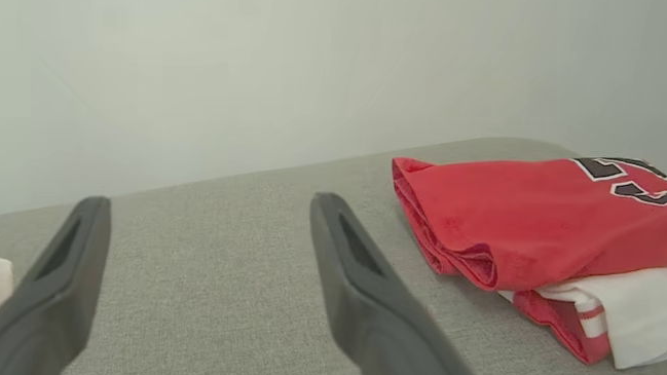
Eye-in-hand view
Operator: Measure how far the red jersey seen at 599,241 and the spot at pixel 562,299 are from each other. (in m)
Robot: Around 0.040 meters.
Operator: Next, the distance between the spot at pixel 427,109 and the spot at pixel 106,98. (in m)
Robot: Around 0.424 meters.
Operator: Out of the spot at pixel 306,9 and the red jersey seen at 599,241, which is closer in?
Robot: The red jersey seen at 599,241.
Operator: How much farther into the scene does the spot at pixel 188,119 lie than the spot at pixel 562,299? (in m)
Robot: Around 0.380 meters.
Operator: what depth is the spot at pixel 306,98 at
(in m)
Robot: Around 0.672 meters.
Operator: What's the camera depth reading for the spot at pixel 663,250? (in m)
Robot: Around 0.291 meters.
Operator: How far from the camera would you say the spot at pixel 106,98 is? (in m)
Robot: Around 0.619 meters.
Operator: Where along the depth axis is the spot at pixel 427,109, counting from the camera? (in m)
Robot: Around 0.708 meters.
